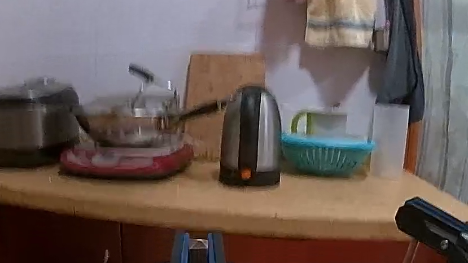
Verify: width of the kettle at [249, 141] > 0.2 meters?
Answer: no
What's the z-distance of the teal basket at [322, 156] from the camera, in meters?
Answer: 0.865
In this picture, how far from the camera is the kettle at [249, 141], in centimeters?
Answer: 75.0
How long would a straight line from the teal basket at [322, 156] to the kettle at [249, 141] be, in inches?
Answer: 9.5
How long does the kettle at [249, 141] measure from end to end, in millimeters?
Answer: 219
